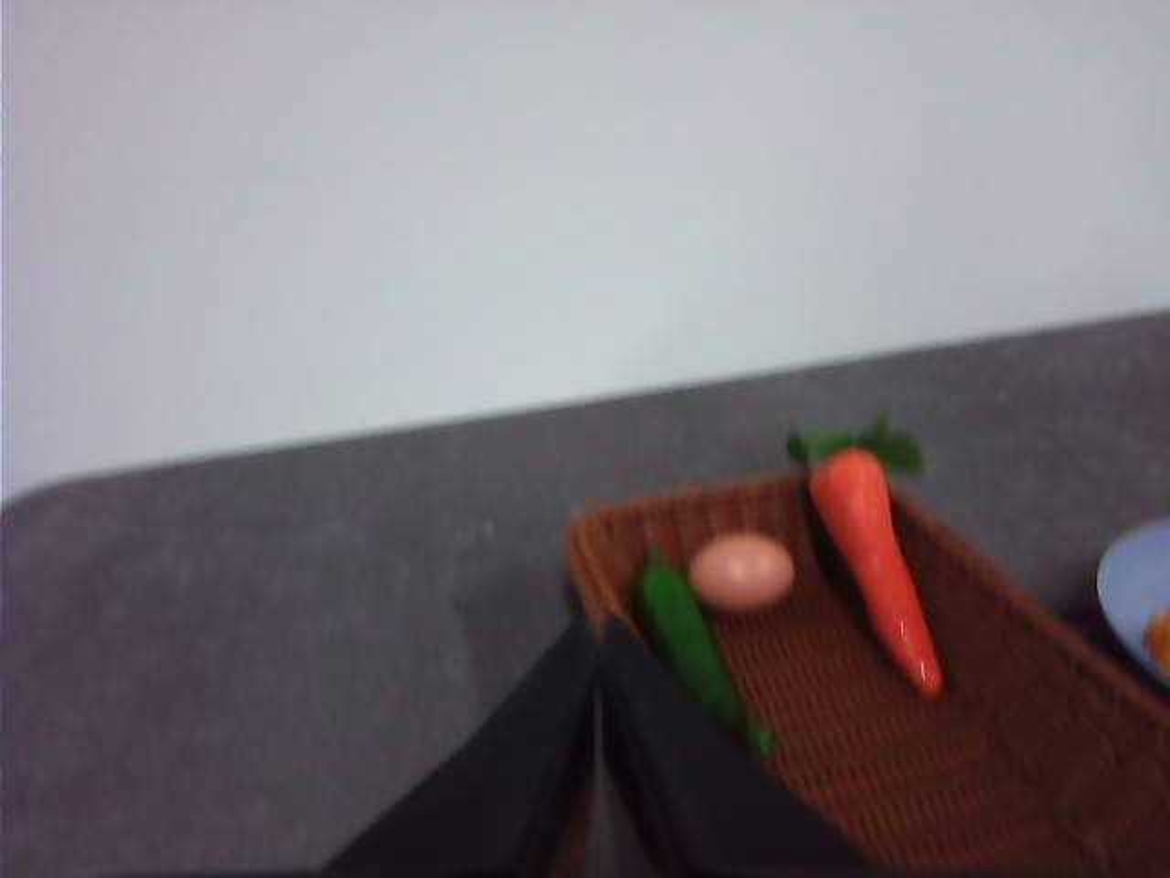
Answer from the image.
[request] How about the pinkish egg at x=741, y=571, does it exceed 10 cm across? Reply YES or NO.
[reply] NO
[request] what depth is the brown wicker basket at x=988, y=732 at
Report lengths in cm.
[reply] 38.2 cm
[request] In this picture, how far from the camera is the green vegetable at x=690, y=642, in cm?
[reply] 41.0 cm
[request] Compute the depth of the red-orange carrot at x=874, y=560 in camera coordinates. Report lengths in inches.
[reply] 17.5 in
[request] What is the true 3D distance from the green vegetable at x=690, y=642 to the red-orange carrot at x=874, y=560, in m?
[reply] 0.113 m
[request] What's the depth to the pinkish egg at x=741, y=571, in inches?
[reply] 17.9 in
